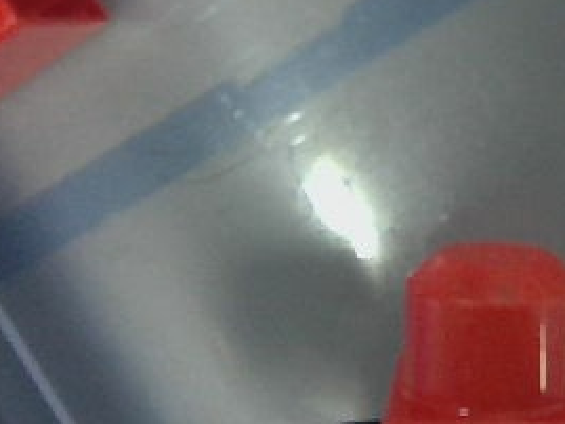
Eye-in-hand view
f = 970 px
Check whether the distance from the camera to pixel (267, 206) exceeds 0.08 m. Return a boolean. Answer: True
how far pixel (507, 66) from pixel (116, 223)
No need to be exact. Answer: 0.07 m
How far is pixel (335, 38) from where the picture was taken? No need to be exact. Answer: 0.16 m
